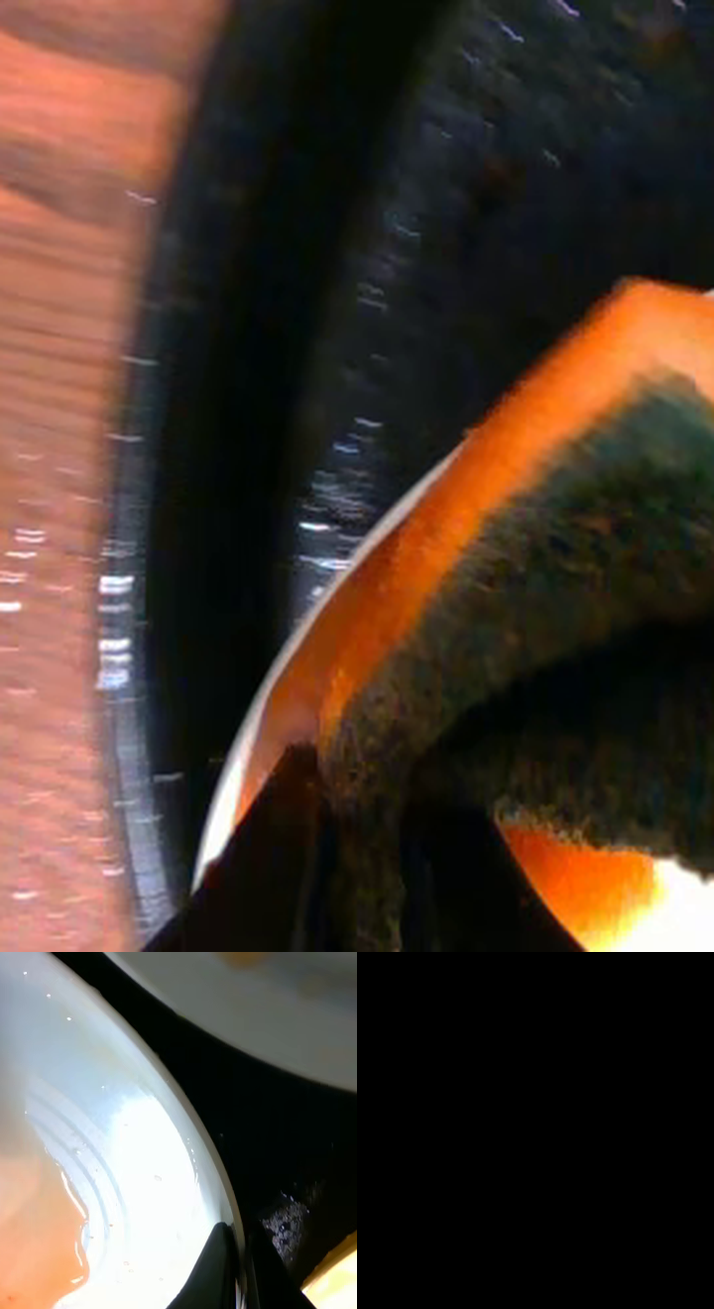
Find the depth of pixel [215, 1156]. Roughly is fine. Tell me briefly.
The z-distance from the camera to pixel [215, 1156] is 9 centimeters.
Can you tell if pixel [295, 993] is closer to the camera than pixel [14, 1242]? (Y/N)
Y.
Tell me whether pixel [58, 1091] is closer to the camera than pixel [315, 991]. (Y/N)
N.
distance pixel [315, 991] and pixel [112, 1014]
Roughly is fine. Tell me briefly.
The segment joining pixel [315, 991] and pixel [112, 1014] has a length of 5 centimeters.
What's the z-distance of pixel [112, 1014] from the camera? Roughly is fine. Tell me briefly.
From where the picture was taken, pixel [112, 1014] is about 8 centimeters away.
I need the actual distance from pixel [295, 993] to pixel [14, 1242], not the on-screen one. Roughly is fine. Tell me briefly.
The distance from pixel [295, 993] to pixel [14, 1242] is 12 centimeters.
